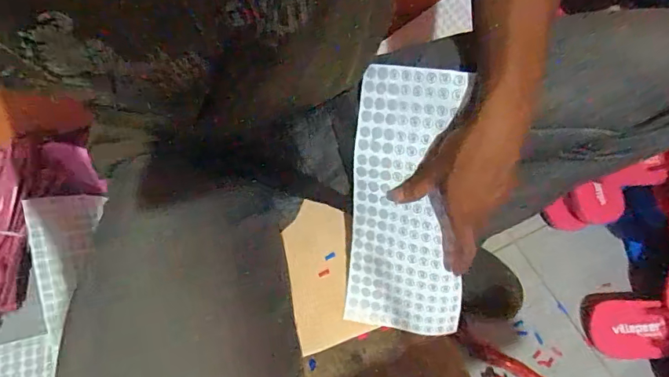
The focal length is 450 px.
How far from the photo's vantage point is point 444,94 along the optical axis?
395mm

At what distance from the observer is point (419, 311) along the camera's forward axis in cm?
47.4

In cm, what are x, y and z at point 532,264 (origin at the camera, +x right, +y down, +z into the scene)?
(28.8, 11.0, 65.4)

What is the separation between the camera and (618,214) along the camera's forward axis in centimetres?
63.8

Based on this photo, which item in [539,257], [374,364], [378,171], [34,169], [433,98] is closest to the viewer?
[433,98]

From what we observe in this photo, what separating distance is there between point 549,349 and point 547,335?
0.019 m

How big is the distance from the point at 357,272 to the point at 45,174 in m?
0.427

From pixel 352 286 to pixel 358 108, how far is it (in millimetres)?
196

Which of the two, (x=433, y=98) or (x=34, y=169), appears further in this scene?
(x=34, y=169)

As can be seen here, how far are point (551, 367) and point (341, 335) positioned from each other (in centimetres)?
29.3

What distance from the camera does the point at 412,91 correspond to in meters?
0.409

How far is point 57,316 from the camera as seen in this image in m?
0.557

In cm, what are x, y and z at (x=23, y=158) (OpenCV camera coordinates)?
(-39.7, -3.9, 57.5)

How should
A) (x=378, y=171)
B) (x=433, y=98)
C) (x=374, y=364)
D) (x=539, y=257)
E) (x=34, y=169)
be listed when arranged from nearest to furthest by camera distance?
(x=433, y=98)
(x=378, y=171)
(x=374, y=364)
(x=34, y=169)
(x=539, y=257)

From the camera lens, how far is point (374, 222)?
467 mm

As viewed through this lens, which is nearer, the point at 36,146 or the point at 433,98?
the point at 433,98

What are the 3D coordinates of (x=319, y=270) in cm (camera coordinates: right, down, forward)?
(-1.7, 9.6, 52.8)

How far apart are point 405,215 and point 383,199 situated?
0.089 feet

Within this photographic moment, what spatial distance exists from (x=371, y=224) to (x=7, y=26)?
339 millimetres

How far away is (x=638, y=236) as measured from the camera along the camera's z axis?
2.045ft

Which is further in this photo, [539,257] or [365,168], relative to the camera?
[539,257]

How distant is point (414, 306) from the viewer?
474mm

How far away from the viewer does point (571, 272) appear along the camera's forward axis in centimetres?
65.0
